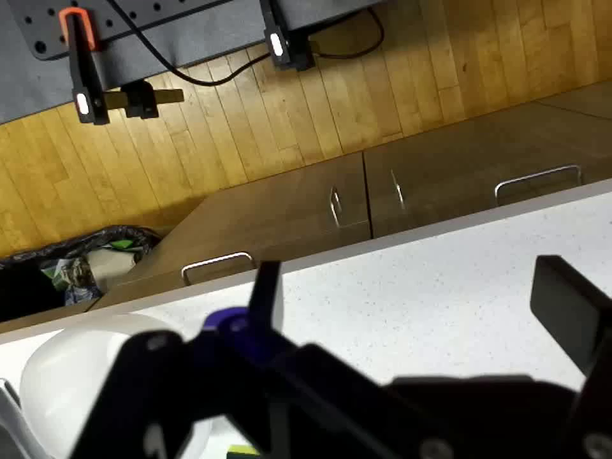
the spot at pixel [309, 23] depth from viewpoint - 44 cm
depth of the spot at pixel [142, 25] - 45 cm
depth of the spot at pixel [556, 250] - 47 cm
distance from camera to the spot at pixel [225, 145] - 134 cm
